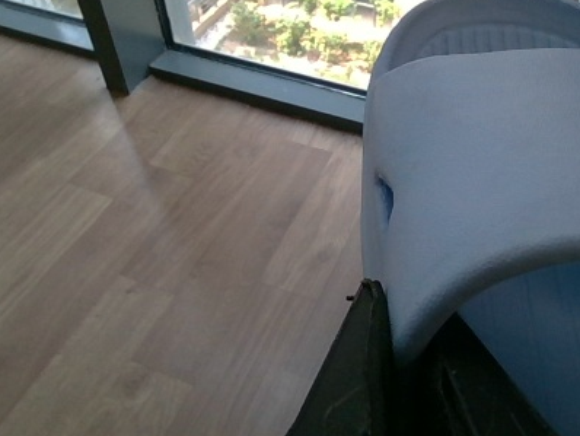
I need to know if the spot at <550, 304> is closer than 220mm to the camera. yes
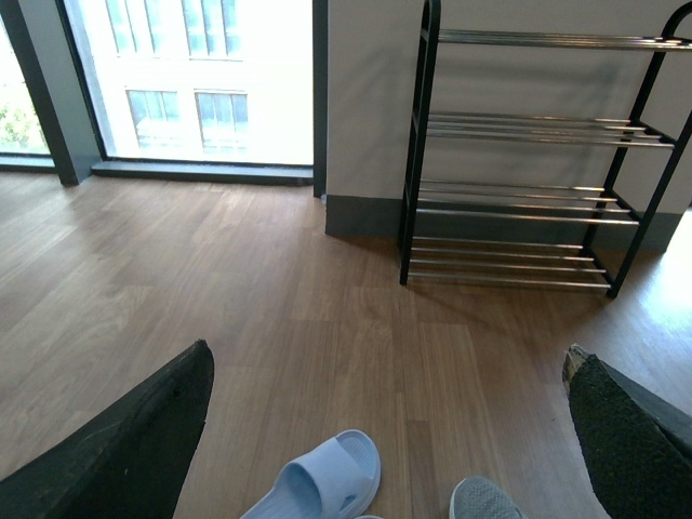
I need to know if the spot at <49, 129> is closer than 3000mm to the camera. yes
